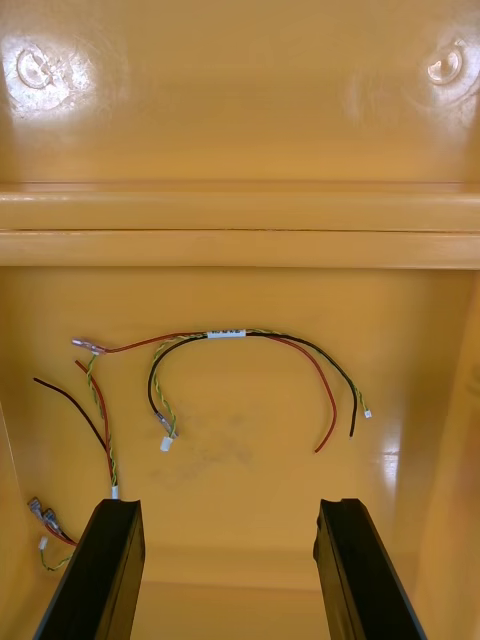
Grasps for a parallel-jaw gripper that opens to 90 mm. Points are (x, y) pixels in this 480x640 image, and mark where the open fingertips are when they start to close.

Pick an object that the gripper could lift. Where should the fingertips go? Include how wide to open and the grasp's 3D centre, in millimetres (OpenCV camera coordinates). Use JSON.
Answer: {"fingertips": [[142, 437], [197, 435]], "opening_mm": 38, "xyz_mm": [-42, 80, 270]}

